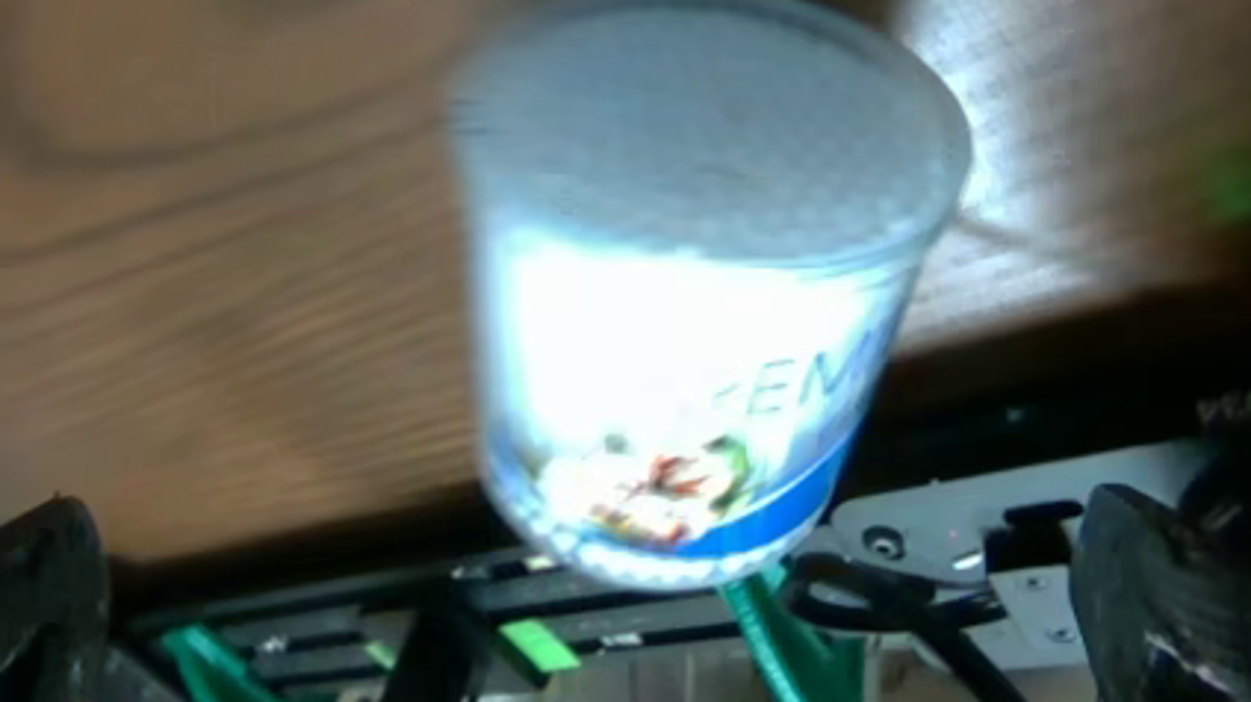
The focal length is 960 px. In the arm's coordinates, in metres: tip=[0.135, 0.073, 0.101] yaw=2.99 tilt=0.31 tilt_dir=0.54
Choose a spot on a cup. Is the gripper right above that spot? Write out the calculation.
Cup: pixel (688, 263)
Going straight down, the gripper lands at: (650, 306)
Error right in the picture ≈ 0.004 m
Error up in the picture ≈ 0.008 m
Picture right, in the arm's axes = (cos(yaw), sin(yaw)) = (cos(2.99), sin(2.99)) = (-0.989, 0.151)
Picture up, in the arm's axes = (-sin(yaw), cos(yaw)) = (-0.151, -0.989)
Move = error right × picture right + error up × picture up = 0.004 × (-0.989, 0.151) + 0.008 × (-0.151, -0.989) = (-0.005, -0.007) m
New position = tip + move = (0.135, 0.073) + (-0.005, -0.007) = (0.130, 0.066) m
Distance to move = √((-0.005)² + (-0.007)²) = 0.009 m
Lined up (within 0.02 m)? 0.009 < 0.02, so yes
